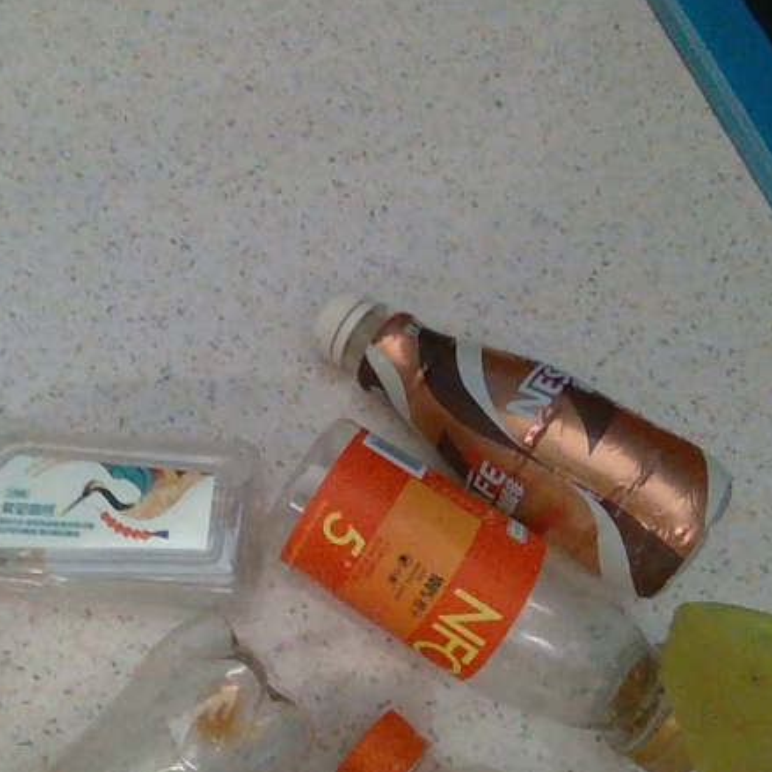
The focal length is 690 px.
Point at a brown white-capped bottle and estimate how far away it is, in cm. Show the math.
Position in the image: (619, 491)
Opposite edges: (324, 308), (701, 544)
Size in the image = √((701 - 324)² + (544 - 308)²) = 445 px
Real size ≈ 16.2 cm
Depth = focal length × real size / size in the image = 690 × 16.2 / 445 = 25.1 cm
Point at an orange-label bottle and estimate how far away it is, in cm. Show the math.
Position in the image: (436, 565)
Opposite edges: (319, 488), (515, 619)
Size in the image = √((515 - 319)² + (619 - 488)²) = 236 px
Real size ≈ 7.4 cm
Depth = focal length × real size / size in the image = 690 × 7.4 / 236 = 21.6 cm
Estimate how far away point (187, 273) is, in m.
0.331
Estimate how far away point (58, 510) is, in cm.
22.7
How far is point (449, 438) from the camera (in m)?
0.259
